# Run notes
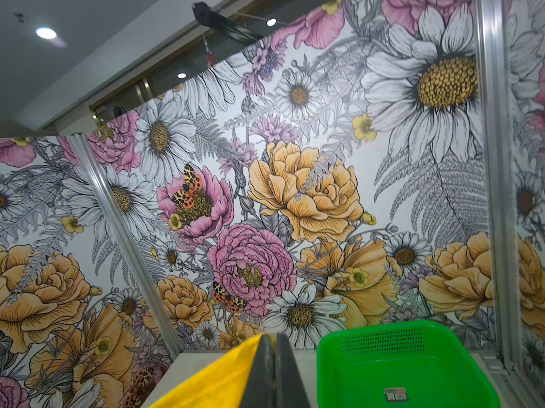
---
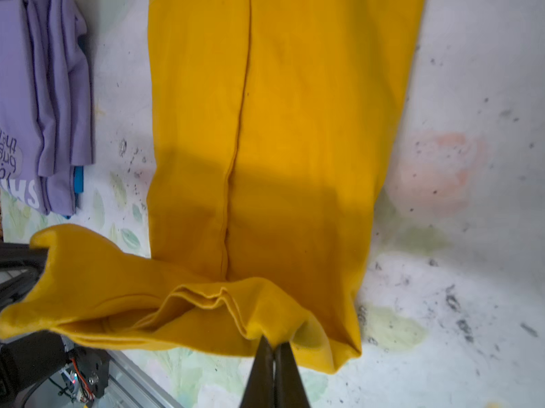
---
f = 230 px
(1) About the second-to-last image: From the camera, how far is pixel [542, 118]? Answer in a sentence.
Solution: The depth of pixel [542, 118] is 39.7cm.
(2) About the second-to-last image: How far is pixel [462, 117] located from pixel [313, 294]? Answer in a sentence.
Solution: The distance separating pixel [462, 117] and pixel [313, 294] is roughly 61.0cm.
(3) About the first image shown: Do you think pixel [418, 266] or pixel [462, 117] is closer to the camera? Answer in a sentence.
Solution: Depth-wise, of pixel [418, 266] and pixel [462, 117], the nearer is pixel [462, 117].
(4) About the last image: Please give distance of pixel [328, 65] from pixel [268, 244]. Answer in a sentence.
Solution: The distance separating pixel [328, 65] and pixel [268, 244] is roughly 11.8cm.
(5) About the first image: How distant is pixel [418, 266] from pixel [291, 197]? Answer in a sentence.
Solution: In the real scene, pixel [291, 197] and pixel [418, 266] are separated by 40.5cm, point to point.
